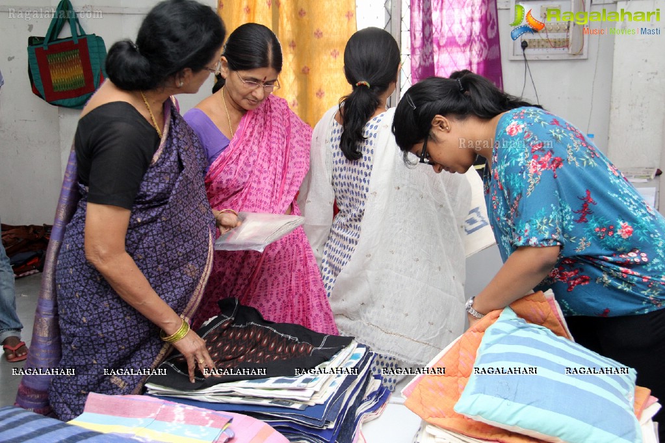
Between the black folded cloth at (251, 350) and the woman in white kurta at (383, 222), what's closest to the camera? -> the black folded cloth
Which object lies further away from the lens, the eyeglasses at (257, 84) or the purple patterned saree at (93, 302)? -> the eyeglasses
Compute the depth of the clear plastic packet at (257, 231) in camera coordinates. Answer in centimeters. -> 251.7 centimeters
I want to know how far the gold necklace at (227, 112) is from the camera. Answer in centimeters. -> 288.6 centimeters
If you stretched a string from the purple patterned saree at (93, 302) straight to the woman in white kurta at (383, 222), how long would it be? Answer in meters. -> 1.057 meters
